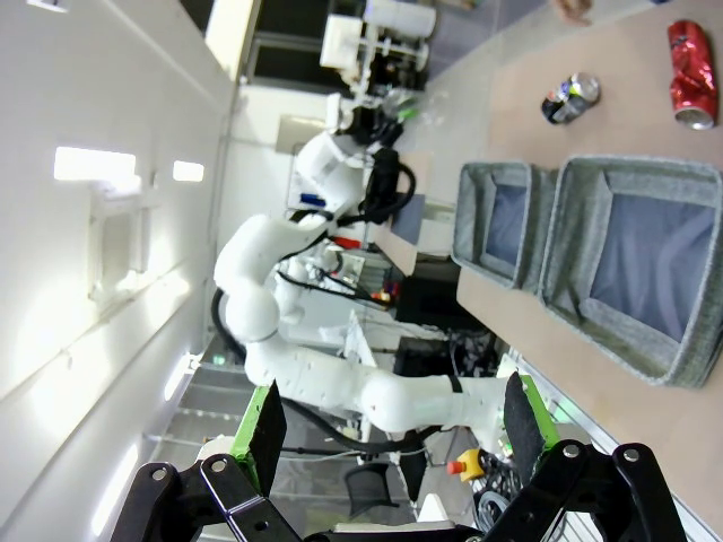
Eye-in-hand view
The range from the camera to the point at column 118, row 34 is 2.16 m.
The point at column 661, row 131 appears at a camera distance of 0.41 m.
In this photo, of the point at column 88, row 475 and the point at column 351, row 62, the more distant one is the point at column 351, row 62.
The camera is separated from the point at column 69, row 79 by 1.77 m.
